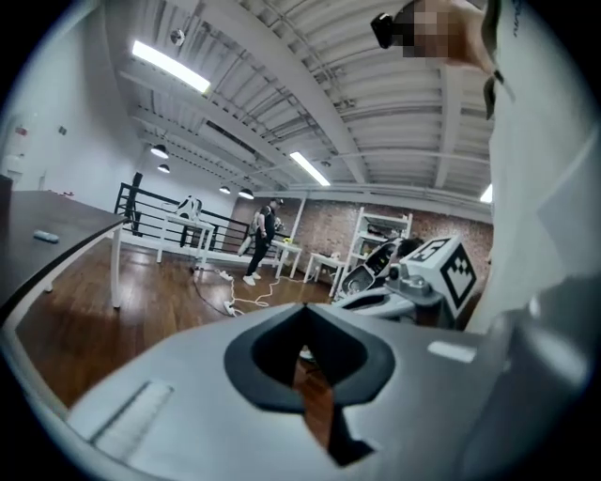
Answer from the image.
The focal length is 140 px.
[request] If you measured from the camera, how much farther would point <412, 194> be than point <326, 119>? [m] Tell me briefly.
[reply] That's about 0.9 m.
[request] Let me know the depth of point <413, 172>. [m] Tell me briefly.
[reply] I'd estimate 2.1 m.
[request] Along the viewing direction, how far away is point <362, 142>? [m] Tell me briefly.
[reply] Point <362, 142> sits about 2.0 m away.
